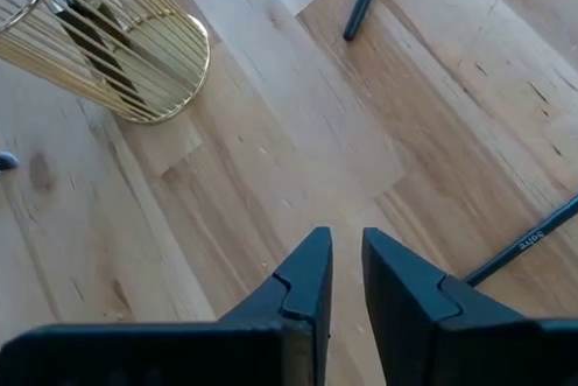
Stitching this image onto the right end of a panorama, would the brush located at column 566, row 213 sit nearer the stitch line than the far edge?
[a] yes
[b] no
b

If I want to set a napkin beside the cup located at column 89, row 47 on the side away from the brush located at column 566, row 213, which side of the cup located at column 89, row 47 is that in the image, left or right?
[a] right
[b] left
b

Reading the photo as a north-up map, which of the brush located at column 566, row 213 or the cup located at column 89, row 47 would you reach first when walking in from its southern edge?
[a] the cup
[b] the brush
b

